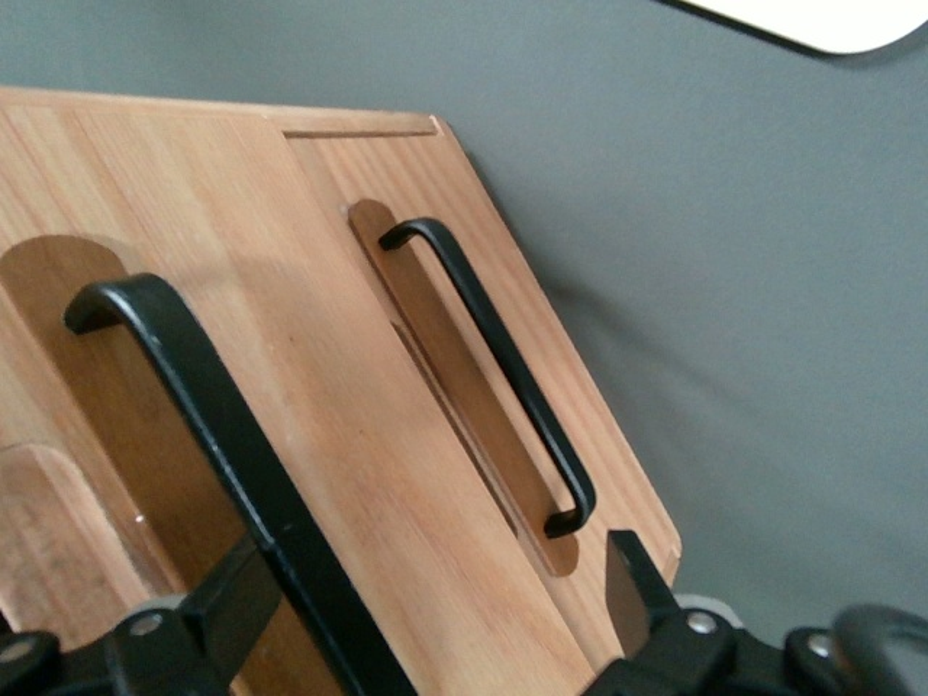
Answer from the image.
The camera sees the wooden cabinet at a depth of 21.0 cm.
